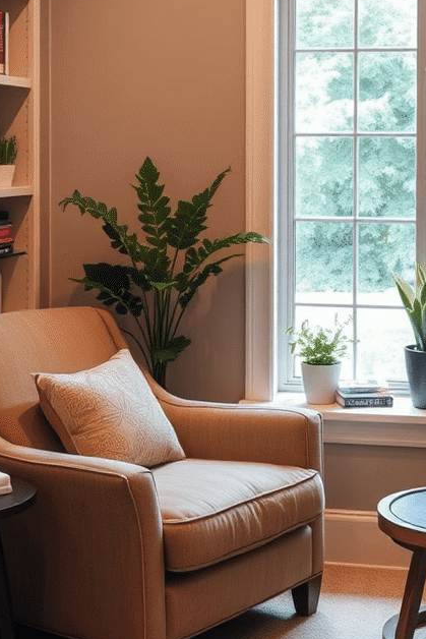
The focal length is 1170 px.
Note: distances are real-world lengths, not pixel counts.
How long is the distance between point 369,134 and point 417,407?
3.18ft

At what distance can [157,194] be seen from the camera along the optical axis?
151 inches

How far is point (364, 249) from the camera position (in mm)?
4136

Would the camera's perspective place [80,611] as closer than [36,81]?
Yes

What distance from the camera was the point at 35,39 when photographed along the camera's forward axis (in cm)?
402

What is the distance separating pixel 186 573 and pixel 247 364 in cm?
117

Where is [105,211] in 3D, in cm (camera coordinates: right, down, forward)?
(-36, -36, 389)

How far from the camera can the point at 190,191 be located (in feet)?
13.4

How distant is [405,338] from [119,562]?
158cm

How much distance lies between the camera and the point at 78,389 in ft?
10.7

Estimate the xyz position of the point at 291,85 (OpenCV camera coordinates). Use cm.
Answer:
(28, -84, 413)

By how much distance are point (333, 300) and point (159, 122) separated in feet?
2.92

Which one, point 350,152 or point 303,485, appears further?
point 350,152

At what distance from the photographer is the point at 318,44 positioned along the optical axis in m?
4.10

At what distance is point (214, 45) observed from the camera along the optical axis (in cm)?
400

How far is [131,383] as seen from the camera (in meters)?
3.46

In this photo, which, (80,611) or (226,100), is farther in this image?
(226,100)

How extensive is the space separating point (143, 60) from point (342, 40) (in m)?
0.71

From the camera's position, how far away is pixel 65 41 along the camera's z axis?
13.5 ft

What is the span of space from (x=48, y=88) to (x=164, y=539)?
6.10ft

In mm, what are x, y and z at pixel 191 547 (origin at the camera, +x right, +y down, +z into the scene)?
(-51, 568, 2987)
